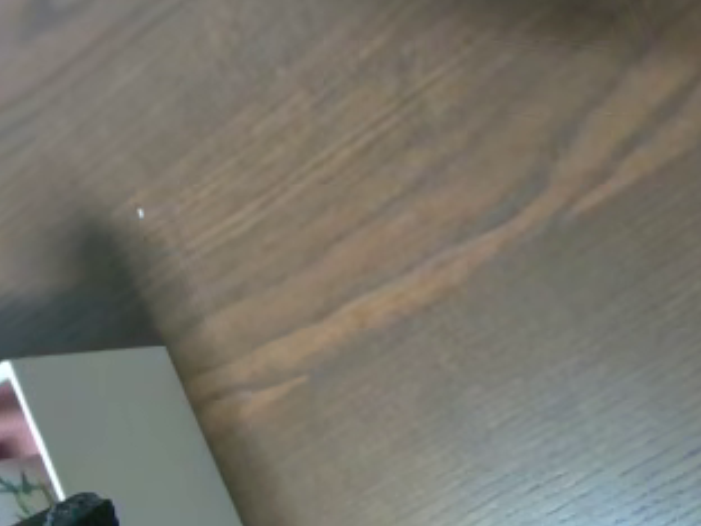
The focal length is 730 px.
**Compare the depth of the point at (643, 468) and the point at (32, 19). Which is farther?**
The point at (32, 19)

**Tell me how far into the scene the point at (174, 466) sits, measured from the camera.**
Around 33.9 centimetres

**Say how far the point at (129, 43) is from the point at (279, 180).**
Around 11.5 centimetres

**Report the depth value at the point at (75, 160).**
Around 41.0 centimetres

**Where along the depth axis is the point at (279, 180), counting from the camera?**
Around 35.8 centimetres

